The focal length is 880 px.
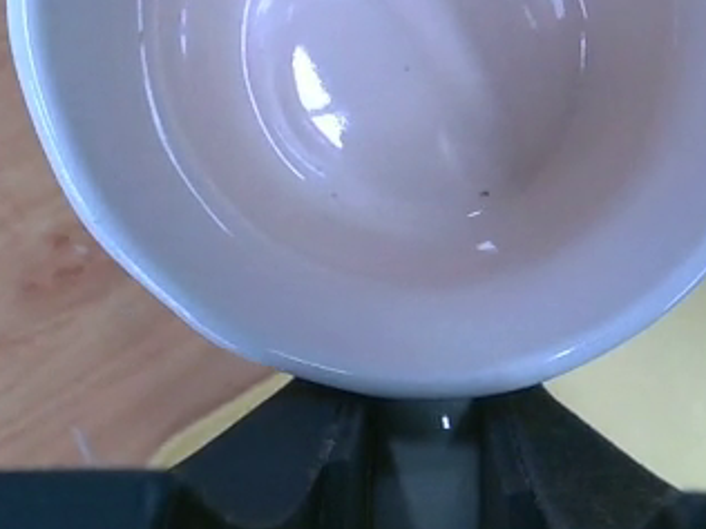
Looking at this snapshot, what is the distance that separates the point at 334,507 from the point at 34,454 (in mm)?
253

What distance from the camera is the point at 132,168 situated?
0.11 metres

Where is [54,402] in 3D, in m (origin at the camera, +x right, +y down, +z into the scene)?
(-0.098, 0.046, 0.300)

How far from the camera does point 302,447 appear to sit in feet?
0.30

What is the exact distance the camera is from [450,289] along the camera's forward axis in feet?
0.39

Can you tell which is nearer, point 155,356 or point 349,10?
point 349,10

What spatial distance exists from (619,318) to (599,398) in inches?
7.56

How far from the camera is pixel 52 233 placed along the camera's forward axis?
30.3cm

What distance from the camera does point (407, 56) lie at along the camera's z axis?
5.15 inches

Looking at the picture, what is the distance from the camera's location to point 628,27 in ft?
0.39

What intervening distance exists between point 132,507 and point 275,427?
0.06 m

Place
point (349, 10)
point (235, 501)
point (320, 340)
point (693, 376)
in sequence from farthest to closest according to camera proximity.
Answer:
point (693, 376)
point (349, 10)
point (320, 340)
point (235, 501)

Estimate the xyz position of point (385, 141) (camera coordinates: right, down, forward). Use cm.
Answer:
(0.5, -1.9, 13.2)

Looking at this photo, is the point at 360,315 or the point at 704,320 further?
the point at 704,320

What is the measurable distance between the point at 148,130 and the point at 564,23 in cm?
6.2

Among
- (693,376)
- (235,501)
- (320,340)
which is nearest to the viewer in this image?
(235,501)

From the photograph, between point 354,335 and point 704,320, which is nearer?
point 354,335

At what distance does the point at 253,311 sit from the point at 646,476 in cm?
5.0

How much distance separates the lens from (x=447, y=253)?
12.7 cm

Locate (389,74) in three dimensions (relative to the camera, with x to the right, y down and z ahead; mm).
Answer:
(6, -29, 131)

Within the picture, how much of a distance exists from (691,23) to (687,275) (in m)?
0.03

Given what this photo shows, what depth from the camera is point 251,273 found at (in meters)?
0.11

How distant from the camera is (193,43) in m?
0.12
